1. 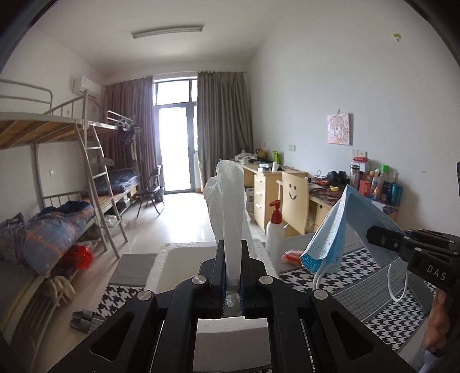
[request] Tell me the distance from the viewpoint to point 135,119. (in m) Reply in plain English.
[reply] 3.08 meters.
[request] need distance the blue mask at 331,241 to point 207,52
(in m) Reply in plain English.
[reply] Straight line: 4.03 meters.
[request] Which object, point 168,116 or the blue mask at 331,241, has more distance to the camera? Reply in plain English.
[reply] That's point 168,116.
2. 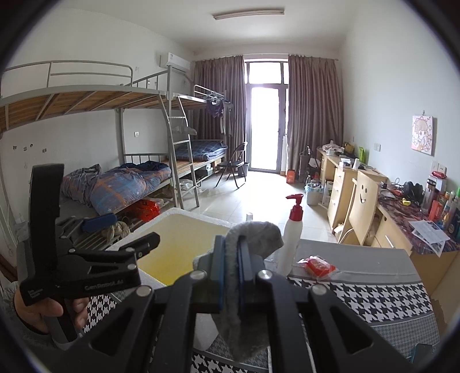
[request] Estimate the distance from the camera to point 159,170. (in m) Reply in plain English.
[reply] I'd estimate 1.87 meters.
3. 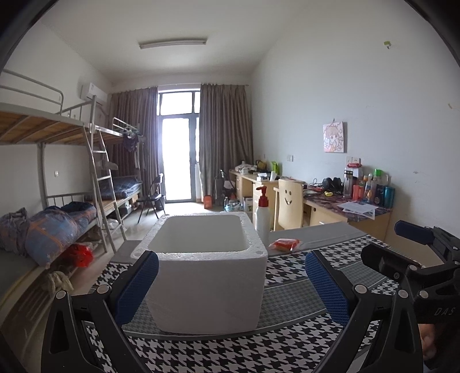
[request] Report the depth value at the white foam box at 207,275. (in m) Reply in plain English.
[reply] Approximately 0.20 meters.
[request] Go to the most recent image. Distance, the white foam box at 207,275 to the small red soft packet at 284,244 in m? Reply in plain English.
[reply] My estimate is 0.37 meters.
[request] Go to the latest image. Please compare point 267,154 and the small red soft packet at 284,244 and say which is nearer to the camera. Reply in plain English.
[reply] I'd say the small red soft packet at 284,244.
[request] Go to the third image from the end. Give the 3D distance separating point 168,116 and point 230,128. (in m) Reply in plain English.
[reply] Approximately 1.38 meters.
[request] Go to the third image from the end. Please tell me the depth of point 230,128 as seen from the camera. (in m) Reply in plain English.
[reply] 3.62 meters, roughly.
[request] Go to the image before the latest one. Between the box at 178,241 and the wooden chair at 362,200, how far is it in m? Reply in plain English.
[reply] Around 1.17 meters.
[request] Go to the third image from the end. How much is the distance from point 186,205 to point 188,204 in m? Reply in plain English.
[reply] Just about 0.04 meters.
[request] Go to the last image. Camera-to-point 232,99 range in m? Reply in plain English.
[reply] Close to 3.59 meters.
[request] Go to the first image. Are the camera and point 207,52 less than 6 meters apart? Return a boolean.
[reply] True
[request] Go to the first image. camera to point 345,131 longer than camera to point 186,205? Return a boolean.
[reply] False
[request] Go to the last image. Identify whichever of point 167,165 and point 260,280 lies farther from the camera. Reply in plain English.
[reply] Point 167,165 is further.
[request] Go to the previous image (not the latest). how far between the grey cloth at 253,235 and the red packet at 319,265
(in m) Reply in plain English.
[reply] About 0.34 meters.
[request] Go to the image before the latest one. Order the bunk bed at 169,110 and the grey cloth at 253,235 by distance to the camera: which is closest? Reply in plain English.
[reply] The closer one is the grey cloth.
